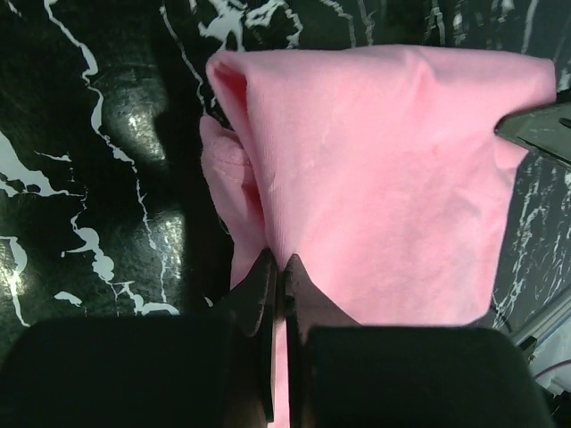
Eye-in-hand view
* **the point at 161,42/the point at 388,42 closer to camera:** The point at 161,42.
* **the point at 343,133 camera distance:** 17.0 centimeters.
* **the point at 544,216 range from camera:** 42.6 centimeters.
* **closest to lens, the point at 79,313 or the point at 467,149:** The point at 79,313.
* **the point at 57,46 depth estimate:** 12.1 centimeters.
